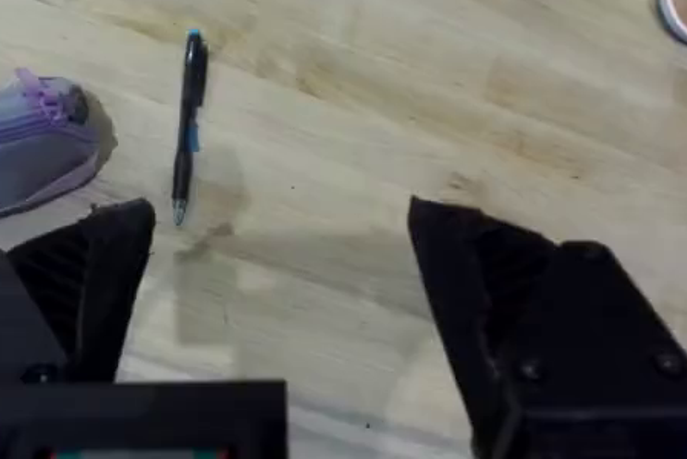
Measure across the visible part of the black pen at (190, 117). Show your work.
Actual size ≈ 14.7 cm
Edge pixels: (180, 225), (199, 31)
Apparent size = √((199 - 180)² + (225 - 31)²) = 195 px
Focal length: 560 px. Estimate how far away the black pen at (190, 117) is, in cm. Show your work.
Distance = focal length · actual size / apparent size = 560 · 14.7 / 195 = 42.2 cm
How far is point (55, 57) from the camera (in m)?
0.418
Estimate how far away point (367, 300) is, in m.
0.425
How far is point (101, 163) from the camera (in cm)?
41.3
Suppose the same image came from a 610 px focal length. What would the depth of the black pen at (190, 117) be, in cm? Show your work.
Distance = focal length · actual size / apparent size = 610 · 14.7 / 195 = 46.0 cm
